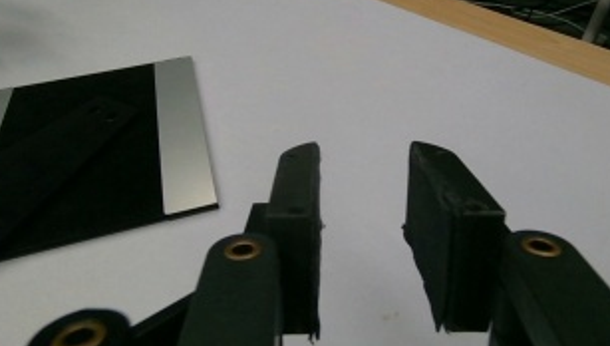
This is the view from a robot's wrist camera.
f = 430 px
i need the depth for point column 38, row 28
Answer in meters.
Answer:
approximately 0.395 meters
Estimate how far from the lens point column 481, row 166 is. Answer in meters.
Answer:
approximately 0.260 meters
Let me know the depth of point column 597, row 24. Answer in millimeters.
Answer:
approximately 1404 millimeters
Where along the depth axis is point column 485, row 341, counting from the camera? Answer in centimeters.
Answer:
approximately 18.9 centimeters
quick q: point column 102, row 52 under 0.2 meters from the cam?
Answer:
nope
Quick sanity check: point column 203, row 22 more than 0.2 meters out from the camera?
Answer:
yep
